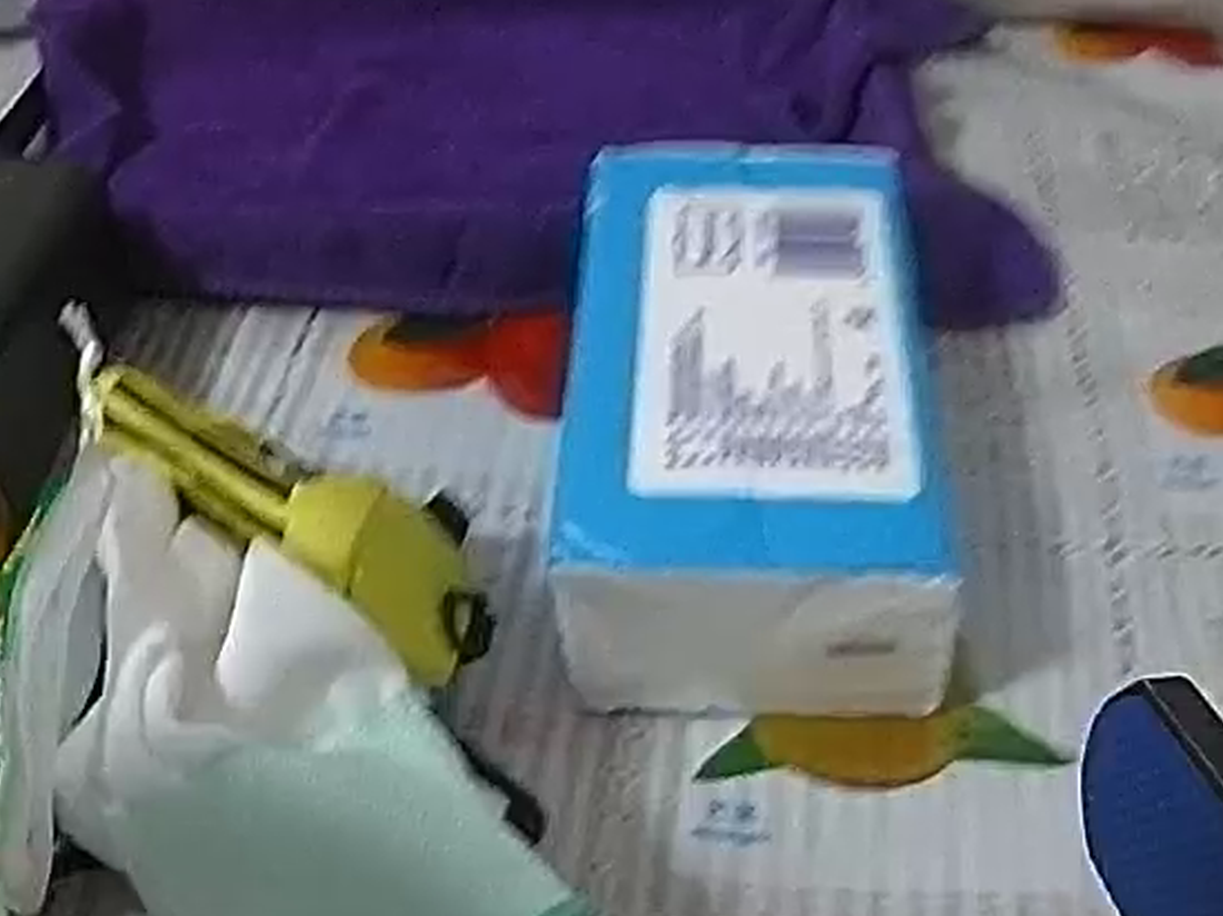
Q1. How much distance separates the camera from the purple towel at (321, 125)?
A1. roughly 53.9 cm

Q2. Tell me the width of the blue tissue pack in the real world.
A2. roughly 8.6 cm

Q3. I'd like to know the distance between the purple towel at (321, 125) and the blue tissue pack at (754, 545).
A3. roughly 31.0 cm

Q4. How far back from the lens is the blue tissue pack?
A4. roughly 28.1 cm

